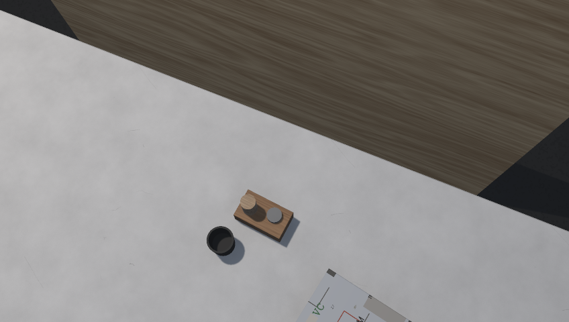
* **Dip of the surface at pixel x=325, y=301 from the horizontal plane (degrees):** 0
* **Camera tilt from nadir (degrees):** 19
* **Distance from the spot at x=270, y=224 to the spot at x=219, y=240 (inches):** 3
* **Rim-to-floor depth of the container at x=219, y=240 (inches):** 1
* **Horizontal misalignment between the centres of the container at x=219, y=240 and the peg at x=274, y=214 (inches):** 3
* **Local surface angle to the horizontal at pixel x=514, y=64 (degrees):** 90
